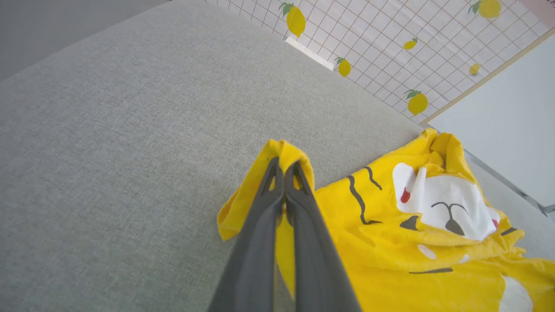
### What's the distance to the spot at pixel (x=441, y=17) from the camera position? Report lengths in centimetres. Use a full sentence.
In this image, the depth of the spot at pixel (x=441, y=17) is roughly 64 centimetres.

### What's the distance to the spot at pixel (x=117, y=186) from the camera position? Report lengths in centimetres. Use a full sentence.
In this image, the depth of the spot at pixel (x=117, y=186) is roughly 15 centimetres.

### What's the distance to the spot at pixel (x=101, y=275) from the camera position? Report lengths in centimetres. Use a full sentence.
In this image, the depth of the spot at pixel (x=101, y=275) is roughly 13 centimetres.

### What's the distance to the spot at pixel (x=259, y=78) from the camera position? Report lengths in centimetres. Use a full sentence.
In this image, the depth of the spot at pixel (x=259, y=78) is roughly 27 centimetres.

